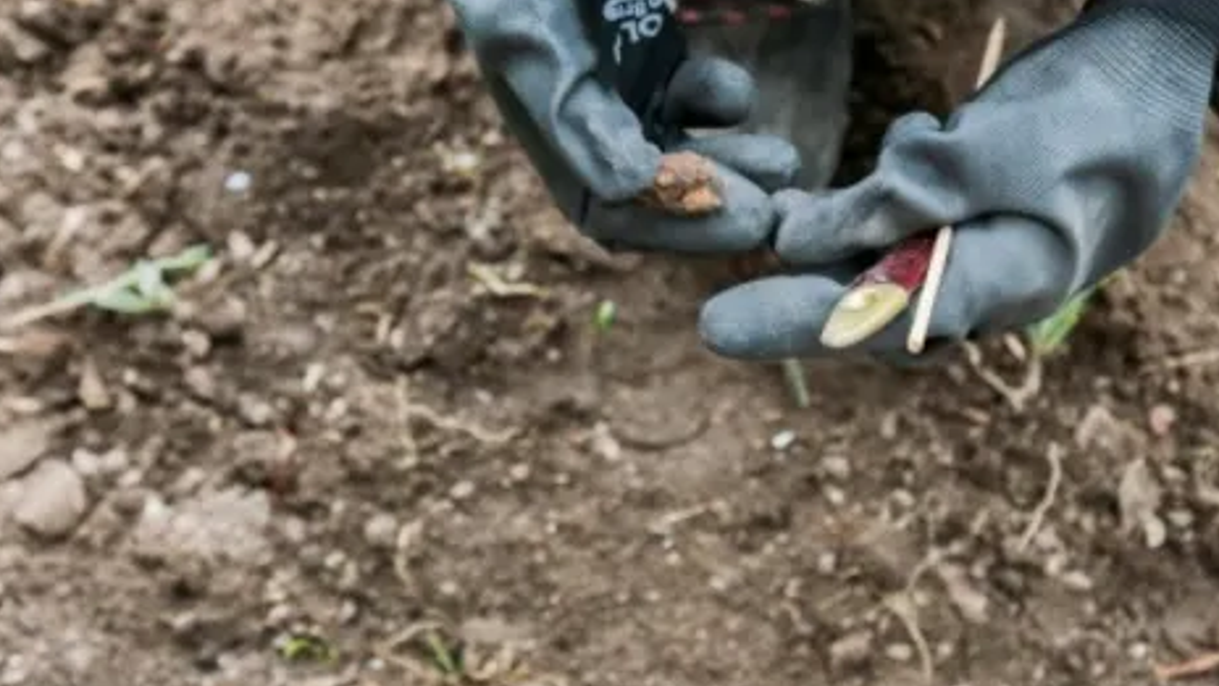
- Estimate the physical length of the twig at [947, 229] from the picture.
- 12.1 centimetres
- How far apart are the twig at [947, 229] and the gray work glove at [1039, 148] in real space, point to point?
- 4.4 centimetres
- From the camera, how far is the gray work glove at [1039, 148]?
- 109.7 centimetres
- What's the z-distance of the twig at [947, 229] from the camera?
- 110.0 centimetres
